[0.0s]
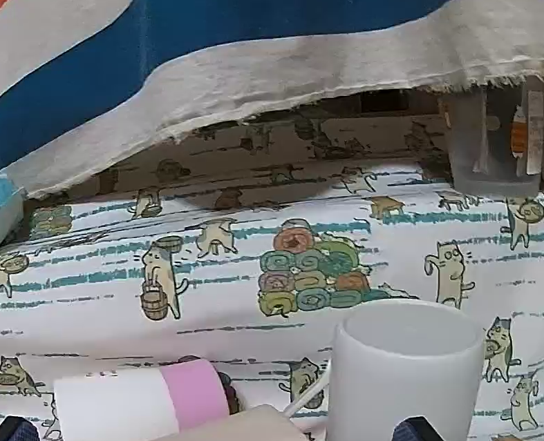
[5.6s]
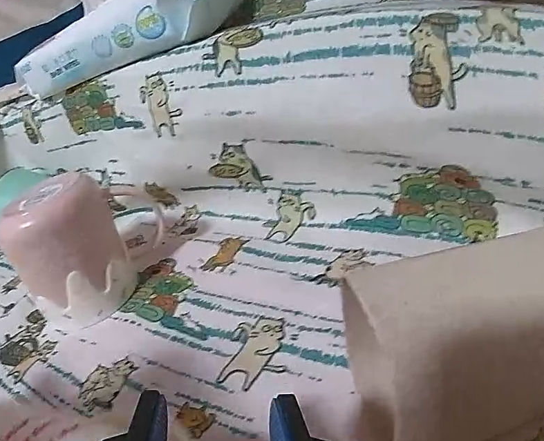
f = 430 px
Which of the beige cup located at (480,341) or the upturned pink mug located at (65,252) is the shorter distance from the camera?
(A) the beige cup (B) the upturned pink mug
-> (A) the beige cup
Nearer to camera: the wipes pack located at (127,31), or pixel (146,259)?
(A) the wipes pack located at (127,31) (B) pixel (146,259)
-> (A) the wipes pack located at (127,31)
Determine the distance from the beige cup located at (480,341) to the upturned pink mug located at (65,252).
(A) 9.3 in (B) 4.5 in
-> (A) 9.3 in
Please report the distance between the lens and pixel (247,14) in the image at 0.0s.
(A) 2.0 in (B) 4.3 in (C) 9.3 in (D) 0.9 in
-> (C) 9.3 in
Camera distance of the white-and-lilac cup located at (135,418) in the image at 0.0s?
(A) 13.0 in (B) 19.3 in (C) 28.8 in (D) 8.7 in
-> (D) 8.7 in
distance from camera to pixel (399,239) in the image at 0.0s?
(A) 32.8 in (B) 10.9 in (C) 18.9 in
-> (B) 10.9 in
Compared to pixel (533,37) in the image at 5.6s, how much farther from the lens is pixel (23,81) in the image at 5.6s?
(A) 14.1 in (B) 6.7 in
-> (B) 6.7 in
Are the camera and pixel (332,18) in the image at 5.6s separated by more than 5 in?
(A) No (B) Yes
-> (B) Yes
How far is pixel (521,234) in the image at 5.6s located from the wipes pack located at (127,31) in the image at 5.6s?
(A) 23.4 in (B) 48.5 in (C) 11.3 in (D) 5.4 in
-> (C) 11.3 in
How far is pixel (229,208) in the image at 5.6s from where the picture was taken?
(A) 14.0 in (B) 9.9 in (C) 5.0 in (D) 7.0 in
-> (A) 14.0 in
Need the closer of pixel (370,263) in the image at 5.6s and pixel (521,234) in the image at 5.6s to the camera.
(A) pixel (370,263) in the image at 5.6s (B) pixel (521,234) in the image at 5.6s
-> (B) pixel (521,234) in the image at 5.6s
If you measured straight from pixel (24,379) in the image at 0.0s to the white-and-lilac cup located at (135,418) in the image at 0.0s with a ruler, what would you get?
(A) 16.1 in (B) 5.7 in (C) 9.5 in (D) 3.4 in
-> (B) 5.7 in
